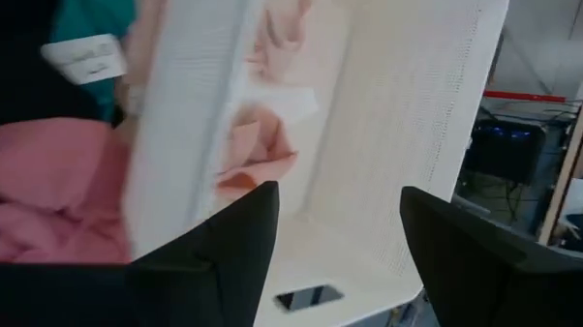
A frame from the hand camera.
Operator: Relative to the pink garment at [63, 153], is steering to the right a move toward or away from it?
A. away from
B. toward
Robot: A. away from
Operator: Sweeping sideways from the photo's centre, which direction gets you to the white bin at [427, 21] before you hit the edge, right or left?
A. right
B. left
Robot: A. right
